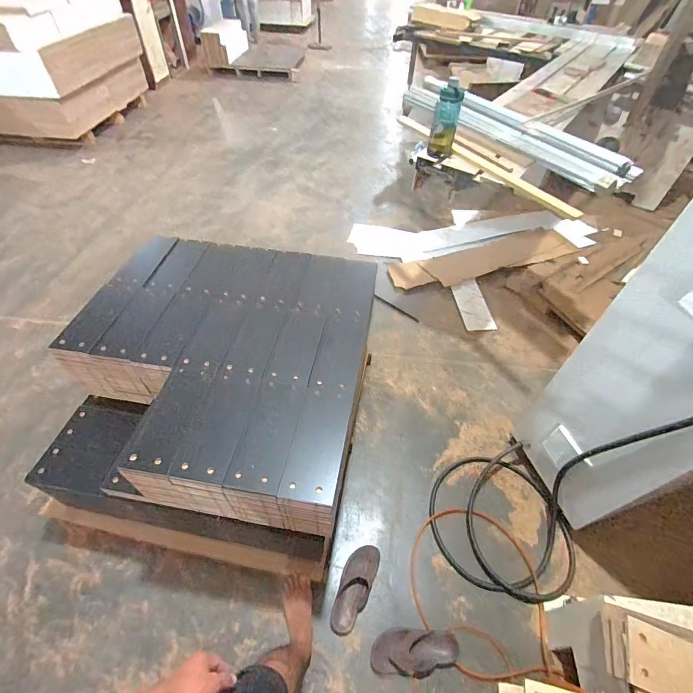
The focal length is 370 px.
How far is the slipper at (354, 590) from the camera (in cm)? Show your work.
Opposite edges: (368, 544), (338, 636)
Actual span parallel to the image plane ~ 31.5 cm
Apparent span = sqrt((368 - 338)**2 + (636 - 544)**2) = 97 px
Distance = focal length * actual span / apparent span = 370 * 31.5 / 97 = 120.2 cm
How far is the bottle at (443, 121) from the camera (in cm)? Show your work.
Opposite edges: (455, 77), (436, 157)
Actual span parallel to the image plane ~ 28.4 cm
Apparent span = sqrt((455 - 436)**2 + (157 - 77)**2) = 82 px
Distance = focal length * actual span / apparent span = 370 * 28.4 / 82 = 128.1 cm
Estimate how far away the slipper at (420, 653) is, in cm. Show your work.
Opposite edges: (370, 650), (458, 656)
Actual span parallel to the image plane ~ 26.1 cm
Apparent span = sqrt((458 - 370)**2 + (656 - 650)**2) = 88 px
Distance = focal length * actual span / apparent span = 370 * 26.1 / 88 = 109.7 cm
